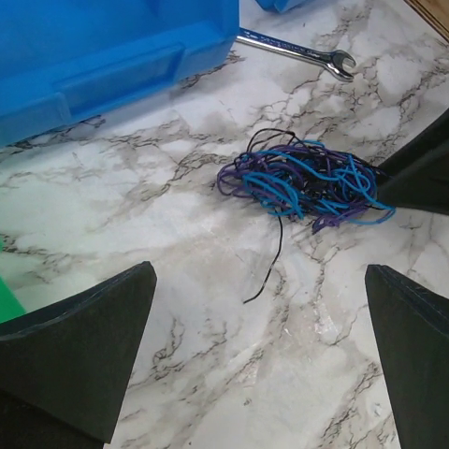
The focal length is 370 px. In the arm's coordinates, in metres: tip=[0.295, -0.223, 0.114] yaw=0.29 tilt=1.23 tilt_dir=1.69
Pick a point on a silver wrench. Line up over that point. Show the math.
Silver wrench: pixel (332, 60)
Going straight down, the gripper lands at: (200, 301)
Error right in the picture ≈ 0.101 m
Error up in the picture ≈ 0.218 m
Picture right, in the arm's axes = (cos(yaw), sin(yaw)) = (cos(0.29), sin(0.29)) = (0.958, 0.286)
Picture up, in the arm's axes = (-sin(yaw), cos(yaw)) = (-0.286, 0.958)
Move = error right × picture right + error up × picture up = 0.101 × (0.958, 0.286) + 0.218 × (-0.286, 0.958) = (0.034, 0.238) m
New position = tip + move = (0.295, -0.223) + (0.034, 0.238) = (0.329, 0.015) m
Length of the move = √(0.034² + 0.238²) = 0.240 m
Already lined up (within 0.02 m)? 0.240 ≥ 0.02, so no
